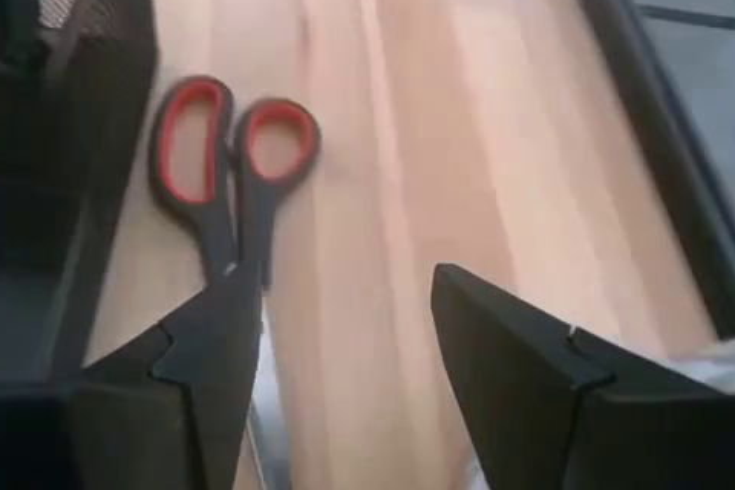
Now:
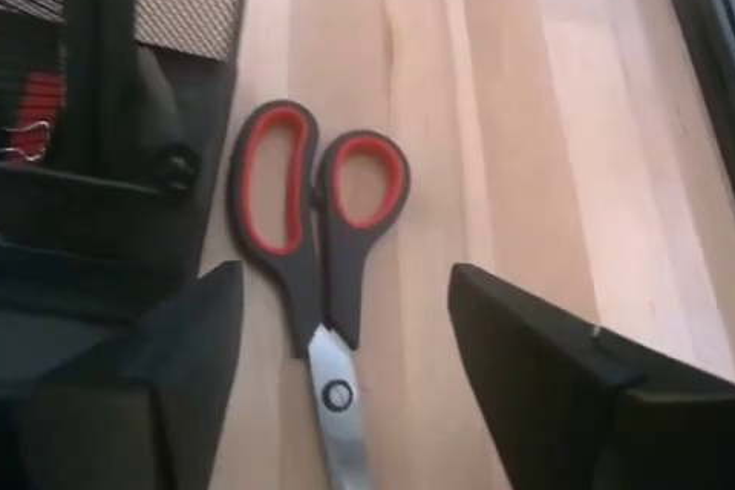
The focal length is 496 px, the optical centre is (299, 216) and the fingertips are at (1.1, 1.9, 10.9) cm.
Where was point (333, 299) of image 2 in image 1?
[245, 243]
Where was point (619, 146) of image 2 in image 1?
[528, 115]
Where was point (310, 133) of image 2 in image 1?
[226, 102]
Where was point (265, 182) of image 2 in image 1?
[185, 147]
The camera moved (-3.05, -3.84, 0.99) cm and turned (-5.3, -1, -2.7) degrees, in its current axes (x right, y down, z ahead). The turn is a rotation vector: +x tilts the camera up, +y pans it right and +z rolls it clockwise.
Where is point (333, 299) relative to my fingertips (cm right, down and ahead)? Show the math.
In image 1: (245, 243)
Lens distortion: small
Corrected for the turn = (245, 243) rotated by (5.3, 1, 2.7) degrees = (254, 195)
Shift in y = 195 - 299 = -104 px
Pixels from centre = 195 - 216 = -21 px
Depth = (focal length * move down - pixels from centre * move ahead) / shift = (496 * (-3.84) - (-21) * 0.99) / (-104) = (-1904.64 - (-20.79)) / (-104) = -1883.85 / (-104) = 18.1 cm
Right of the camera = (x - centre x) * depth / focal length = (333 - 299) * 18.1 / 496 = 1.2 cm
Down from the camera = (y - centre y) * depth / focal length = (299 - 216) * 18.1 / 496 = 3.0 cm
From the fingertips = (right, down, depth) - fingertips = (1.2, 3.0, 18.1) - (1.1, 1.9, 10.9) = (0.1, 1.1, 7.2) cm
Would the fingertips close on that exact spot? no
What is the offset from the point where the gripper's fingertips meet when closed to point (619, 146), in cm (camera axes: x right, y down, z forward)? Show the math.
In image 1: (528, 115)
Lens distortion: small
Corrected for the turn = (528, 115) rotated by (5.3, 1, 2.7) degrees = (550, 77)
Shift in x = 550 - 619 = -69 px
Pixels from centre = 550 - 299 = 251 px
Depth = (focal length * move right - pixels from centre * move ahead) / shift = (496 * (-3.05) - 251 * 0.99) / (-69) = (-1512.8 - 248.49) / (-69) = -1761.29 / (-69) = 25.5 cm
Right of the camera ≈ 16.7 cm
Down from the camera ≈ -3.7 cm
From the fingertips = (right, down, depth) - fingertips = (16.7, -3.7, 25.5) - (1.1, 1.9, 10.9) = (15.6, -5.6, 14.6) cm
Would the fingertips close on that exact spot? no
